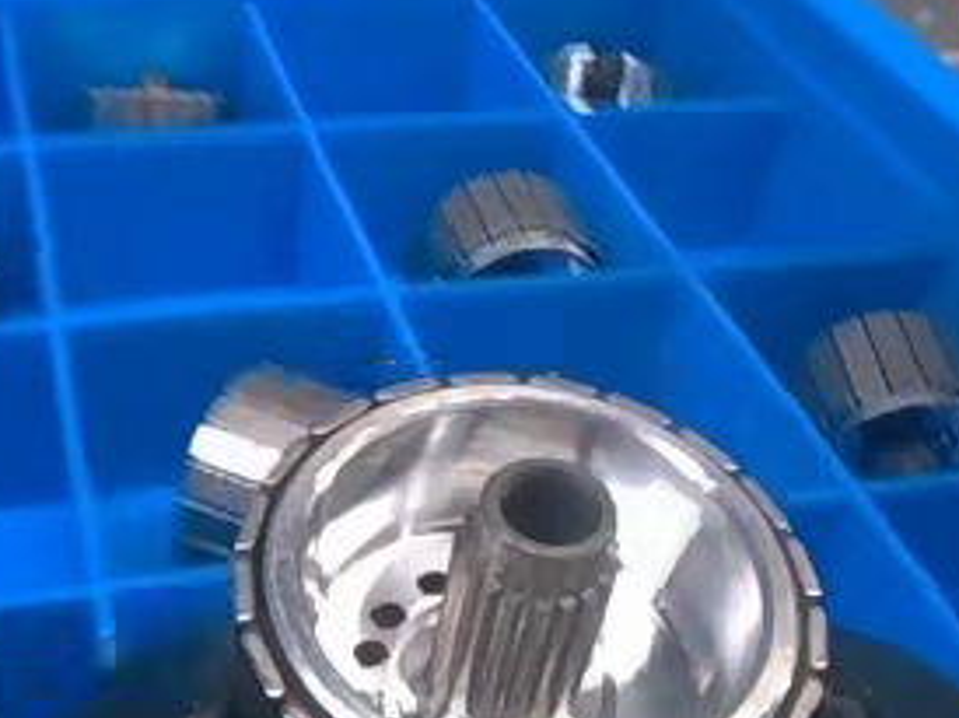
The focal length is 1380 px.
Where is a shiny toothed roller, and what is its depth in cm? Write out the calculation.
Position in the image: (537, 635)
Opposite edges: (239, 692), (823, 657)
Size in pixels = √((823 - 239)² + (692 - 657)²) = 585 px
Real size ≈ 3.7 cm
Distance = focal length × real size / size in pixels = 1380 × 3.7 / 585 = 8.7 cm
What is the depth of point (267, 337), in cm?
21.8
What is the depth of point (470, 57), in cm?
31.0
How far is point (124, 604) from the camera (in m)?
0.171
